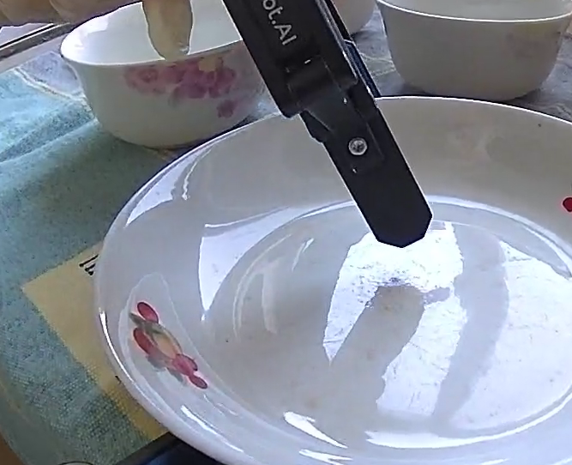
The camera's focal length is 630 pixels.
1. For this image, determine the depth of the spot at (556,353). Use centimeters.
15.5 cm.
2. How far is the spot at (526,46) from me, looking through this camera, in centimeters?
28.8 cm.
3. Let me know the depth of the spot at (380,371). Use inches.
6.3 in.
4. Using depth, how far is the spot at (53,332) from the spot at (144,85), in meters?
0.116 m.
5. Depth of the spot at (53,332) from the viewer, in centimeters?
20.7 cm.
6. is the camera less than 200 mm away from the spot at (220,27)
No.
